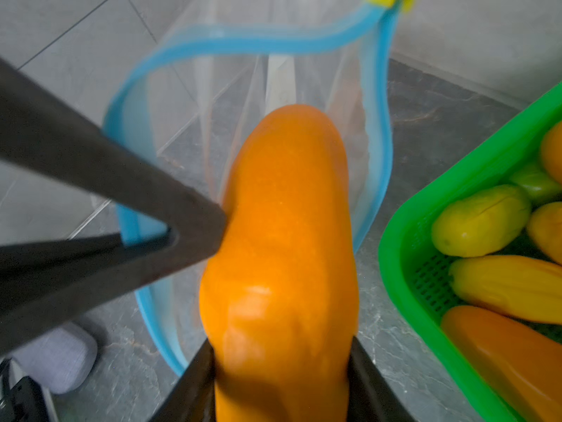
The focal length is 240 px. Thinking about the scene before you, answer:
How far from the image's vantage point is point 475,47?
0.33 metres

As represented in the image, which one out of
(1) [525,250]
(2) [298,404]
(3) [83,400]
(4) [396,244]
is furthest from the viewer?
(3) [83,400]

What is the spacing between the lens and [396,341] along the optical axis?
0.828 ft

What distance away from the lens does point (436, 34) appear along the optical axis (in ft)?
1.17

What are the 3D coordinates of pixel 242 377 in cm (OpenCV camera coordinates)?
(-1.1, 4.4, 6.8)

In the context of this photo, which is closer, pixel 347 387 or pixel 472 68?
pixel 347 387

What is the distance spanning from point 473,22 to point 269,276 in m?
0.45

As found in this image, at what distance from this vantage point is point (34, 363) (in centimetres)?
31.5

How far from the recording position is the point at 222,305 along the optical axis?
72 millimetres

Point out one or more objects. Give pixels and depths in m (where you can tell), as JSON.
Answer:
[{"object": "mango", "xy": [286, 219], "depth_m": 0.076}, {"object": "zip-top bag", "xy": [254, 40]}]

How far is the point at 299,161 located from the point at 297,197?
0.043 feet

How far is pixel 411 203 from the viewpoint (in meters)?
0.21

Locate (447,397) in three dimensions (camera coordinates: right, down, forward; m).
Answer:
(0.164, 0.171, 0.227)

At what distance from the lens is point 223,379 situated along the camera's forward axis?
72mm

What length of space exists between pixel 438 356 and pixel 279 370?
0.17 m

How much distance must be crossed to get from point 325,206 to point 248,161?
3.1 cm

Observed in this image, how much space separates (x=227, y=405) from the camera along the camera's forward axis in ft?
0.23

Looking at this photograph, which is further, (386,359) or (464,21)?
(464,21)
